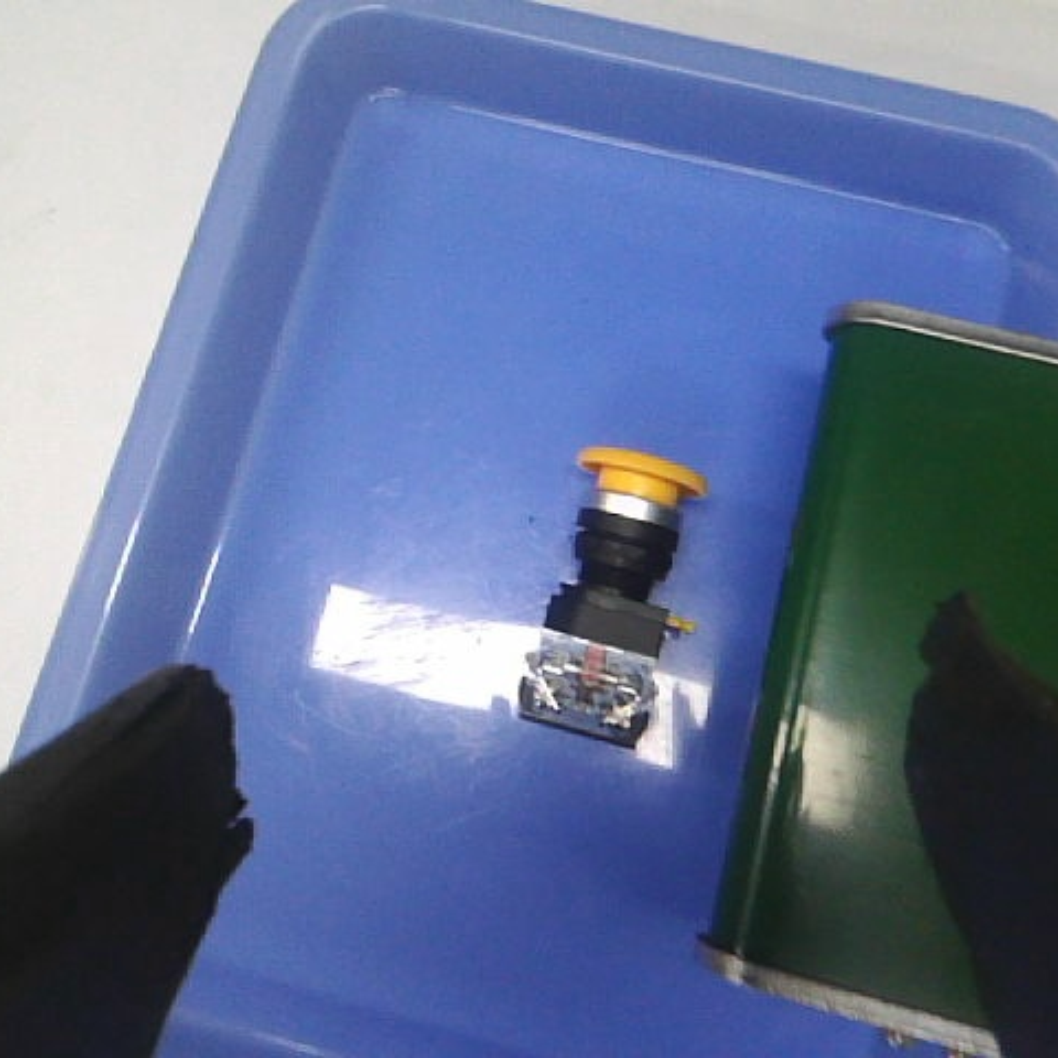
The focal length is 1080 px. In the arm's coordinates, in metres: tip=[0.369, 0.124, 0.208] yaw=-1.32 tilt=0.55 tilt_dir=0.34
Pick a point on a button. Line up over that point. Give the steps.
Button: at (618, 594)
Where the gripper would land: (582, 735)
Error right in the image ~ 0.008 m
Error up in the image ~ 0.037 m
Image right, in the arm's axes = (cos(yaw), sin(yaw)) = (cos(-1.32), sin(-1.32)) = (0.248, -0.969)
Image up, in the arm's axes = (-sin(yaw), cos(yaw)) = (0.969, 0.248)
Move = error right * image right + error up * image up = 0.008 * (0.248, -0.969) + 0.037 * (0.969, 0.248) = (0.038, 0.001) m
Goal = tip + move = (0.369, 0.124) + (0.038, 0.001) = (0.407, 0.125) m
Length of the move = sqrt(0.038**2 + 0.001**2) = 0.038 m
Lined up already (within 0.02 m)? 0.038 >= 0.02, so no
